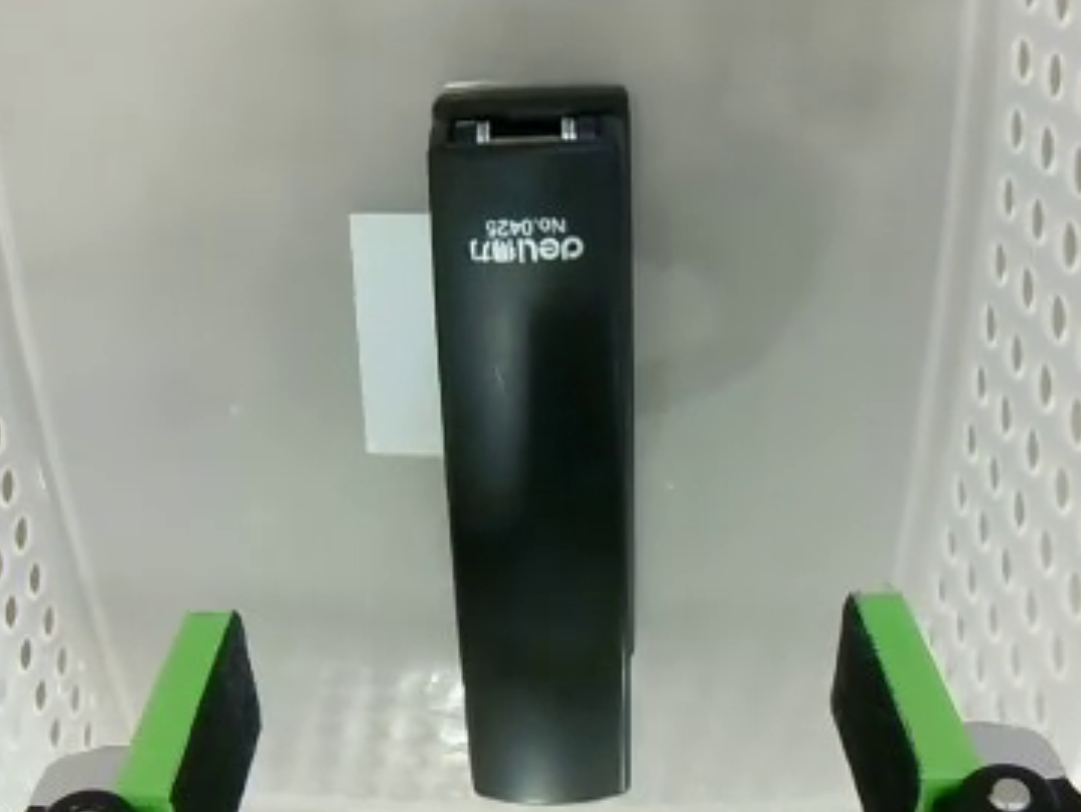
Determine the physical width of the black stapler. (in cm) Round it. 3
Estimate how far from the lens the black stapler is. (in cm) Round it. 16
